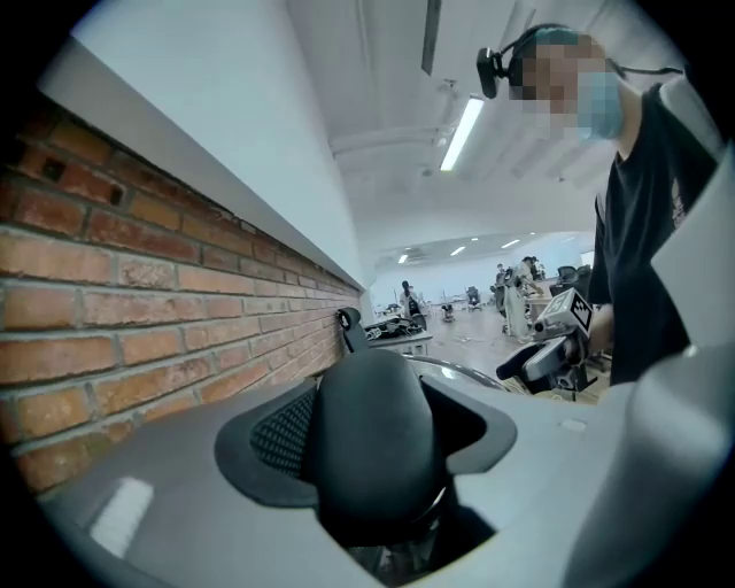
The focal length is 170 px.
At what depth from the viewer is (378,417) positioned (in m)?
0.076

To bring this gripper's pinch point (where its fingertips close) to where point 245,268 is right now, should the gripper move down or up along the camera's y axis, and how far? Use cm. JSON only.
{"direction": "up", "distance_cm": 12.7}

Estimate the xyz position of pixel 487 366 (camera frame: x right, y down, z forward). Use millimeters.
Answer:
(1766, 1065, 2120)

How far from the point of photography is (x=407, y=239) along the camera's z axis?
3.040 metres

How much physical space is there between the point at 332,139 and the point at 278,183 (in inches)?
61.39

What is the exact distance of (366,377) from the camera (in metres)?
0.099

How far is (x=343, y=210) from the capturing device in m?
1.789

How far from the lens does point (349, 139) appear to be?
1.399 metres

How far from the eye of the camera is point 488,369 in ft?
6.755

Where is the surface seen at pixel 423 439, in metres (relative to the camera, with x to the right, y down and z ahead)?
(0.028, 0.071, 0.067)

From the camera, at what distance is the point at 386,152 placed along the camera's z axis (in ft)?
6.291

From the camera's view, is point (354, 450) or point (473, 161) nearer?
point (354, 450)

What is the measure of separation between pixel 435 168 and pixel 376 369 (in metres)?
3.009

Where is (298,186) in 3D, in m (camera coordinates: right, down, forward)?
(-0.249, -0.392, 0.549)

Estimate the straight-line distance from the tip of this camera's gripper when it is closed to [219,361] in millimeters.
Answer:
383

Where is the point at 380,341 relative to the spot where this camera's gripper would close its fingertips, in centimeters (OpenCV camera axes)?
(13.9, 43.7, 162.8)

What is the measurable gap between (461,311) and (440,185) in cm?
390.4

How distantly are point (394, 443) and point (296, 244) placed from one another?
0.676m

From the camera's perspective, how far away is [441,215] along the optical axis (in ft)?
9.781

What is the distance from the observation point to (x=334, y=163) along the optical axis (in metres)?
1.615

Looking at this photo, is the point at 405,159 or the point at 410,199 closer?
the point at 405,159

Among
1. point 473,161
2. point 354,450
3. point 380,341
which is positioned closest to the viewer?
point 354,450

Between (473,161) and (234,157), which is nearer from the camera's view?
(234,157)

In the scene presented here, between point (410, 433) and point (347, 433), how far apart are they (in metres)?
0.031

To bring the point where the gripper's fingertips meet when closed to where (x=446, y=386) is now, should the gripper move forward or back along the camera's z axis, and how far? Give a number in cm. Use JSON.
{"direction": "back", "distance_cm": 2.4}

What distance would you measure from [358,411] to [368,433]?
0.042ft

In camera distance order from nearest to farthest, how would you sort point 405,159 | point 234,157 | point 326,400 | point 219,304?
point 326,400 < point 234,157 < point 219,304 < point 405,159
